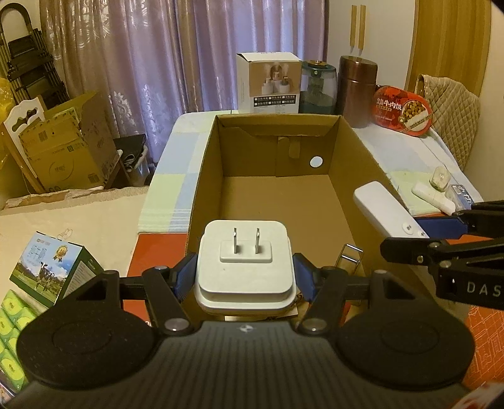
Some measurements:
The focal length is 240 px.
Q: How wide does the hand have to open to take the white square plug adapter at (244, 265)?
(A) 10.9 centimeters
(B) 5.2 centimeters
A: B
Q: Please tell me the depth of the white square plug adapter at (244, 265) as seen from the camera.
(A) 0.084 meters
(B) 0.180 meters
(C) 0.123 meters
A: C
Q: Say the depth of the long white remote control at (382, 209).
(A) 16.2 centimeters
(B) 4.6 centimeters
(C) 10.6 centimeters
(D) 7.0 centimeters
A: A
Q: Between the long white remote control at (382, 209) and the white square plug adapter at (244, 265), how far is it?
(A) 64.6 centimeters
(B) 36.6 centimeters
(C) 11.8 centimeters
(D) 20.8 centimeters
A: C
